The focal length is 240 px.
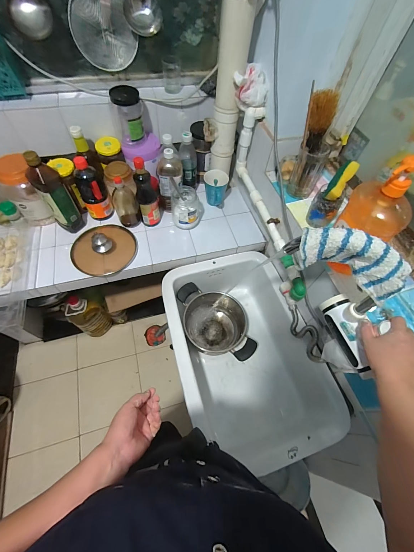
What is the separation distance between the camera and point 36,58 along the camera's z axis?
0.698 meters

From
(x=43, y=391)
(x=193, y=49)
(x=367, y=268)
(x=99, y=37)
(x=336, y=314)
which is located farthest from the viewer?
(x=43, y=391)

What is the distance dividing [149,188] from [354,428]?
2.818ft

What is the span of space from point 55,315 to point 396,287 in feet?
4.614

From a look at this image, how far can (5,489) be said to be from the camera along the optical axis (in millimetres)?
986

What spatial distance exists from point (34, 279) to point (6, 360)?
737mm

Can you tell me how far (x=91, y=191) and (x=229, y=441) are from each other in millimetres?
888

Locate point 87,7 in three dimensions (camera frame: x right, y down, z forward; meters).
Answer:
(-0.316, -0.710, 0.639)

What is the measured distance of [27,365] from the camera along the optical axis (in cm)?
123.1

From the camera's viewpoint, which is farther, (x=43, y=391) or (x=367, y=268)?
(x=43, y=391)

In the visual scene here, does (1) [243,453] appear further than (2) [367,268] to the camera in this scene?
Yes

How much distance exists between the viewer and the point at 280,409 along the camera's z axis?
0.749m

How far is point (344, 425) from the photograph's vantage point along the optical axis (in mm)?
607

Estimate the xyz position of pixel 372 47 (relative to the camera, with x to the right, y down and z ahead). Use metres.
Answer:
(0.356, -0.493, 0.522)

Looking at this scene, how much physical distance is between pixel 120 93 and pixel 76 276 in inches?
21.76

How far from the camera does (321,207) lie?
23.82 inches

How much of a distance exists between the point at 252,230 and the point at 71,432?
122.9cm

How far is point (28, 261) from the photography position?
0.747 metres

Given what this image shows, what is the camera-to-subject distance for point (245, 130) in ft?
2.452

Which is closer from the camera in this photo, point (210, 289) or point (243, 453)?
point (243, 453)

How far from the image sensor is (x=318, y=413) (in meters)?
0.641

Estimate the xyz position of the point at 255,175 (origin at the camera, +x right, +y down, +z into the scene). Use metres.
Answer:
(0.170, -0.349, 0.843)

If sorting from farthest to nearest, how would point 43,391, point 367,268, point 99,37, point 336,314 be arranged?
point 43,391
point 99,37
point 336,314
point 367,268
